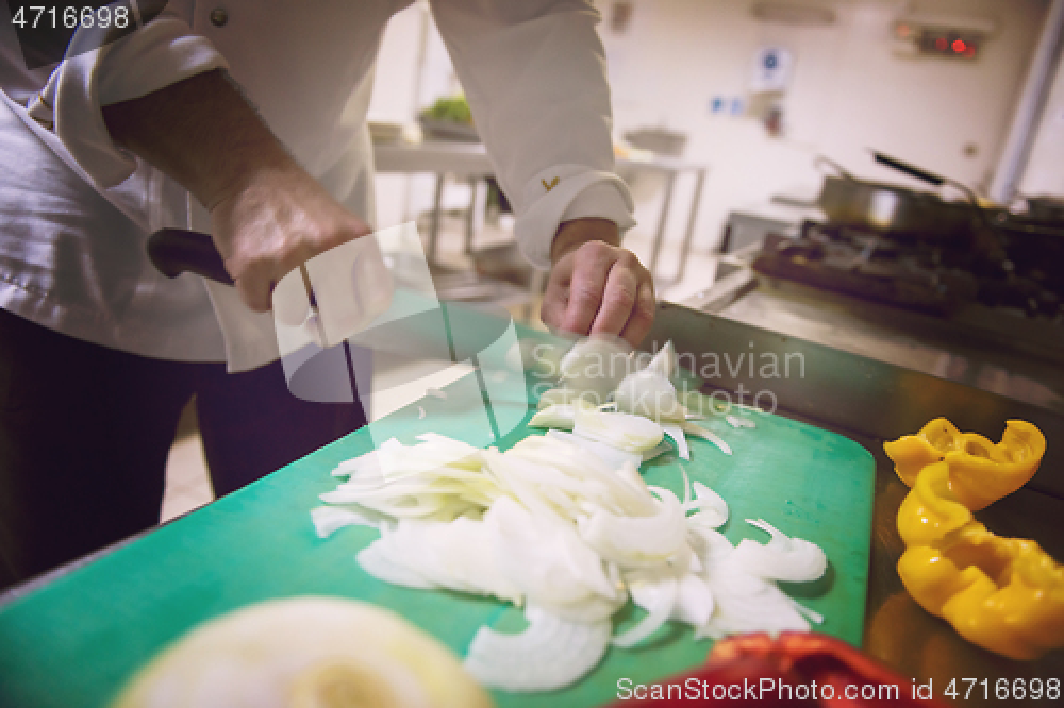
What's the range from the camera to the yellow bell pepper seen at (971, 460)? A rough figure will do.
0.41 m
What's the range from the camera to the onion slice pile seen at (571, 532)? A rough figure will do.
0.36 m
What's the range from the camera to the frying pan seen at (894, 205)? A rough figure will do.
1.09 m
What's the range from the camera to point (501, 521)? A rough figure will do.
0.36 m
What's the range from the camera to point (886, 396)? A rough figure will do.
0.54 m
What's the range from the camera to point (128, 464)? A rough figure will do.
0.53 m
